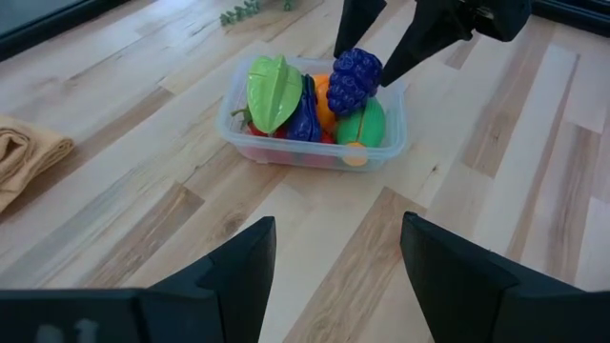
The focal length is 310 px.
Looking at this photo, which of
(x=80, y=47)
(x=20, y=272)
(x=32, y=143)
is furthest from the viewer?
(x=80, y=47)

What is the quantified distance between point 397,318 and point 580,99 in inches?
14.96

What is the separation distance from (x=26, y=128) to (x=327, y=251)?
1.049ft

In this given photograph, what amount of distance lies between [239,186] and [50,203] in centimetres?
17.6

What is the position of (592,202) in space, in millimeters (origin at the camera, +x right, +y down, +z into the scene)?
(286, 28, 307)

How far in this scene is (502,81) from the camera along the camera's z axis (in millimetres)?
407

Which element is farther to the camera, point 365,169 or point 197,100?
point 197,100

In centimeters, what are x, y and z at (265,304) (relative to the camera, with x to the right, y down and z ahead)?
(-1.3, 3.9, 9.2)

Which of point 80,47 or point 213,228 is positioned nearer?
point 213,228

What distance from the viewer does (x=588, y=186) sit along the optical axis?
318 mm

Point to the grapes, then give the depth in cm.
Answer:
[355, 78], 27.7 cm

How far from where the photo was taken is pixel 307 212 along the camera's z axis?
29.1cm

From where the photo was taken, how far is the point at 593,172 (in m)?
0.328

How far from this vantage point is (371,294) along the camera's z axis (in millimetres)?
252

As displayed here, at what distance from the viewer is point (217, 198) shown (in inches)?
11.69

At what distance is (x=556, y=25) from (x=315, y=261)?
1.795 feet

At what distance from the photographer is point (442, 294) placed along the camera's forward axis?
78mm

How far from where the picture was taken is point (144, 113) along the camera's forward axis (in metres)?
0.356
